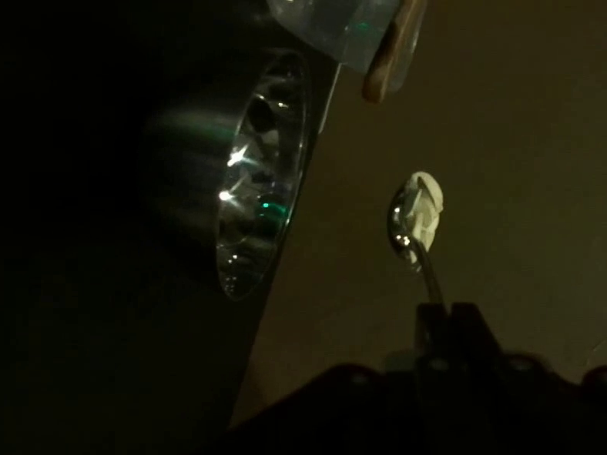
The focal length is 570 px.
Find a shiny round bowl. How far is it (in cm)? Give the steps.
Pixel: (229, 133)
Opposite edges: (202, 277), (239, 56)
Size in the image = √((239 − 202)² + (277 − 56)²) = 224 px
True size ≈ 9.7 cm
Depth = focal length × true size ÷ size in the image = 570 × 9.7 ÷ 224 = 24.7 cm
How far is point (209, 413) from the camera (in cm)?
51.7
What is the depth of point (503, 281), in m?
0.58
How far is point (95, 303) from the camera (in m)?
0.28
